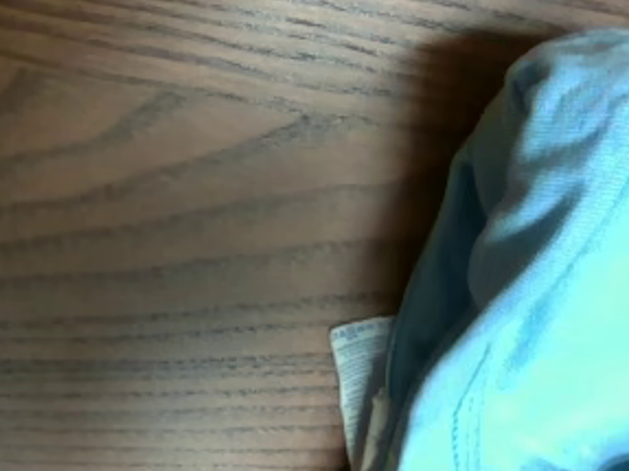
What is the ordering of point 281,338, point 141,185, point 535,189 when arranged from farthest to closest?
point 281,338 > point 141,185 > point 535,189

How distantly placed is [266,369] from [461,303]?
54 mm

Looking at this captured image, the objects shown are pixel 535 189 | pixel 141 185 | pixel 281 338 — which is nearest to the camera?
pixel 535 189

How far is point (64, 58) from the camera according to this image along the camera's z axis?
15.6 centimetres

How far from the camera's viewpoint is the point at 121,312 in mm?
177

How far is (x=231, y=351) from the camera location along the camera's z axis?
0.612 ft

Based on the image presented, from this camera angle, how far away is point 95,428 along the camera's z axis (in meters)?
0.186

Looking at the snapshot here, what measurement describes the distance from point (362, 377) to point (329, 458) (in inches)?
1.11

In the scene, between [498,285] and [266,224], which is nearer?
[498,285]

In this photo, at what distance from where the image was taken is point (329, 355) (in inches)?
7.58

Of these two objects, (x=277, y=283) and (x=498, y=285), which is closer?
(x=498, y=285)

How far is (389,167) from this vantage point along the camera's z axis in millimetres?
179

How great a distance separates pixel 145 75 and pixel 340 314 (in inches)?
3.06

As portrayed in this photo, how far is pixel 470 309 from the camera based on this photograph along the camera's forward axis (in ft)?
0.567

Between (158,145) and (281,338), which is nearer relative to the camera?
(158,145)

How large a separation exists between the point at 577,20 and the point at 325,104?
61 millimetres

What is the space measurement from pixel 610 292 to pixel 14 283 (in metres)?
0.142

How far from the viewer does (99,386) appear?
18.2cm

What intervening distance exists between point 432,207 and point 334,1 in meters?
0.055

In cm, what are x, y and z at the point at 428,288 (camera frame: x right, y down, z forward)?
(2.8, 1.4, 18.3)

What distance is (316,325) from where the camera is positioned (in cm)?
18.9

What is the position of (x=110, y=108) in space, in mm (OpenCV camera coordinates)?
(-47, -29, 161)

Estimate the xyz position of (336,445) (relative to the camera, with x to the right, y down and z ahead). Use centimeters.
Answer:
(0.6, 6.1, 20.3)
